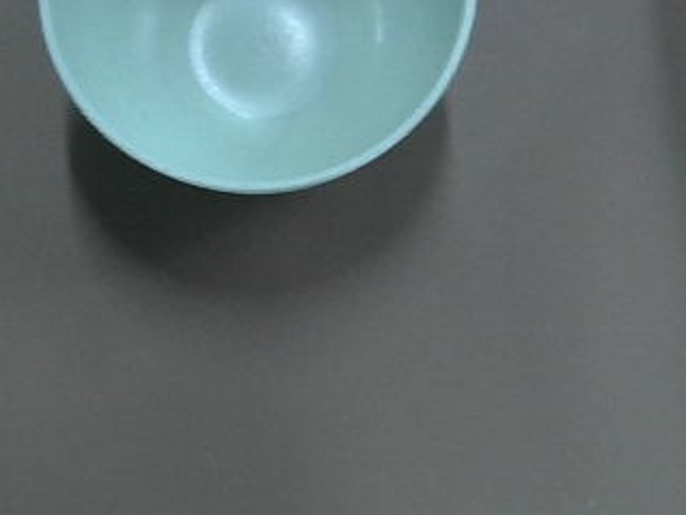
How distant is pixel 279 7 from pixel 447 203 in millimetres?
92

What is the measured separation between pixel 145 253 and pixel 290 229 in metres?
0.051

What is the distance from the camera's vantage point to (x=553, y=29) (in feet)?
1.193

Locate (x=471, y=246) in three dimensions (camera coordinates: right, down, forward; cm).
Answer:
(4.4, -0.4, 34.9)

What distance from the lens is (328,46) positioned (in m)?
0.353

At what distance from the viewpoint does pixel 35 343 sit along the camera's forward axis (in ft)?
1.112

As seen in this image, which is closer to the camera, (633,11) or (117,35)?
(117,35)

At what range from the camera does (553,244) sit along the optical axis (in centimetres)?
35.0

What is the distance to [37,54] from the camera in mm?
356

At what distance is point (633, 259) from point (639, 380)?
41 millimetres

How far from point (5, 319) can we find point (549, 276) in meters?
0.189

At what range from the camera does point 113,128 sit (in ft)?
0.977

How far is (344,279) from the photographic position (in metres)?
0.346

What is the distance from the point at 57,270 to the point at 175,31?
94mm

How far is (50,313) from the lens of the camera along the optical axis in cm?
34.1

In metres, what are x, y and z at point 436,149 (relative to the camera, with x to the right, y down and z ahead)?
(0.033, -0.038, 0.355)

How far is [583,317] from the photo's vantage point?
0.346 m

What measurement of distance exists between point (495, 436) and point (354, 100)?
4.83 inches

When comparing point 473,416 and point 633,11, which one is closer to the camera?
point 473,416

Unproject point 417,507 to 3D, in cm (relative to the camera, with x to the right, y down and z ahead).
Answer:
(2.5, 8.3, 33.4)
